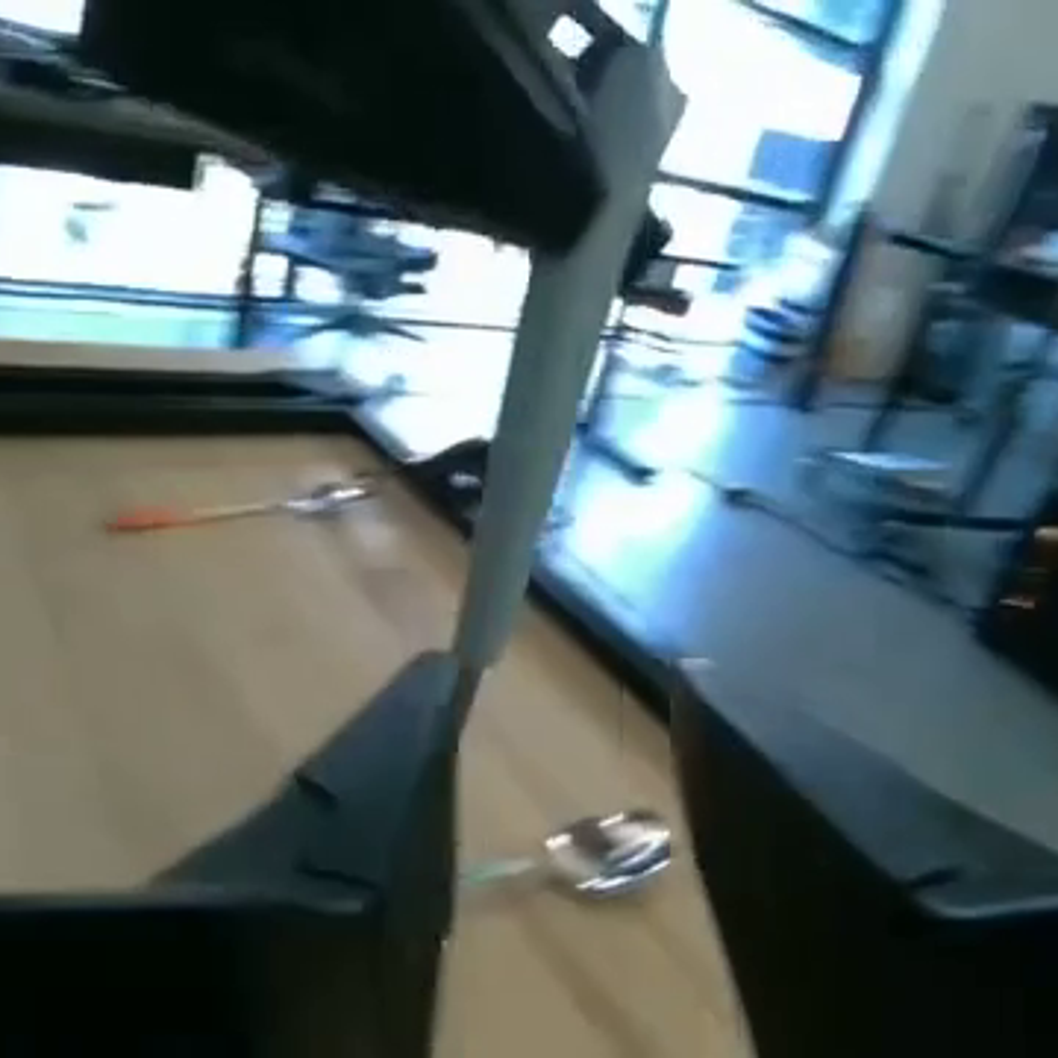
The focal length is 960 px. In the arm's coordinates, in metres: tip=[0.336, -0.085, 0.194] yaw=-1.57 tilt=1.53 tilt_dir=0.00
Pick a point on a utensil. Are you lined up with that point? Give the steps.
Utensil: at (603, 856)
Going straight down, the gripper lands: below the image
Offset right in the image ~ 0.078 m
Offset up in the image ~ 0.212 m
Image right, in the arm's axes = (cos(yaw), sin(yaw)) = (cos(-1.57), sin(-1.57)) = (0.001, -1.000)
Image up, in the arm's axes = (-sin(yaw), cos(yaw)) = (1.000, 0.001)
Move = offset right * image right + offset up * image up = 0.078 * (0.001, -1.000) + 0.212 * (1.000, 0.001) = (0.212, -0.078) m
New position = tip + move = (0.336, -0.085) + (0.212, -0.078) = (0.548, -0.163) m
Length of the move = sqrt(0.212**2 + (-0.078)**2) = 0.226 m
Lined up (within 0.02 m)? 0.226 >= 0.02, so no
